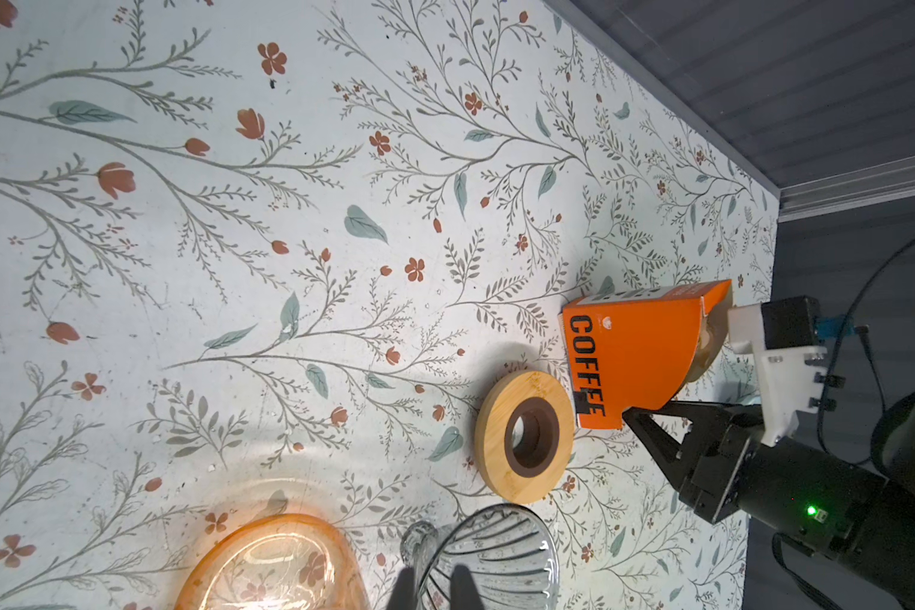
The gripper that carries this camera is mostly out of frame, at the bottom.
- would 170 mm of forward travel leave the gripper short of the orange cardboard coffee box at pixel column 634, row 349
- Yes.
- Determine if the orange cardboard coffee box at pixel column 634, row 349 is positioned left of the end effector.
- No.
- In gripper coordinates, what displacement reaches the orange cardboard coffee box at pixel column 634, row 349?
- 166 mm right; 51 mm down; 232 mm forward.
